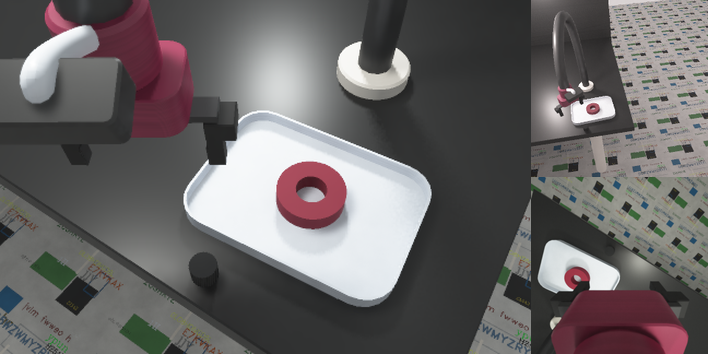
When the tray at <571, 259> and the point at <704, 335> are compared by distance to the camera, the closer is the tray at <571, 259>.
Measured in 3D, the distance from the point at <581, 198> to the tray at <571, 259> is 106.4 cm.
In this image, the depth of the point at <699, 281> is roughly 126.4 cm.
The point at <683, 228> and the point at <653, 208> sit about 42.6 cm from each other.
The distance from the camera to the point at <660, 211> is 102.5 cm.
Straight-line distance, the point at <662, 202> to the point at <660, 211>: 9.0 cm.
From where the picture was taken, the point at <683, 228> is about 106.7 cm away.
